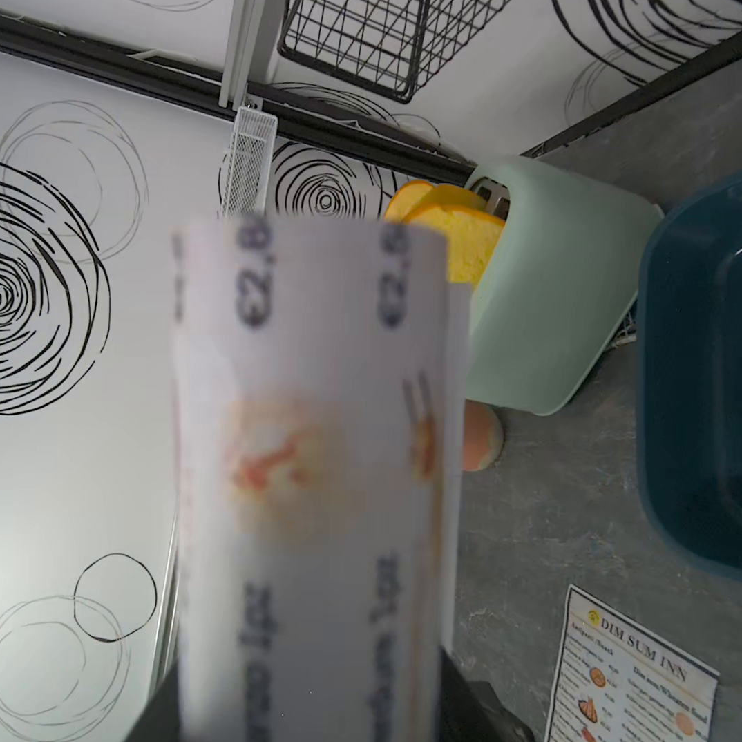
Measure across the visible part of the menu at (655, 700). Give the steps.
Real span ≈ 14.6 cm
Opposite edges: (554, 686), (711, 709)
Apparent span = √((711 − 554)² + (709 − 686)²) = 159 px
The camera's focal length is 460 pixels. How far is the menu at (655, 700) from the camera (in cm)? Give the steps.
Distance from the camera = focal length × real span ÷ apparent span = 460 × 14.6 ÷ 159 = 42.2 cm
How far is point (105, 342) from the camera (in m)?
0.66
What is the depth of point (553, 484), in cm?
51.9
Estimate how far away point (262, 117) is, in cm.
59.4
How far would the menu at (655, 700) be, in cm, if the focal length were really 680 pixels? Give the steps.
Distance from the camera = focal length × real span ÷ apparent span = 680 × 14.6 ÷ 159 = 62.4 cm
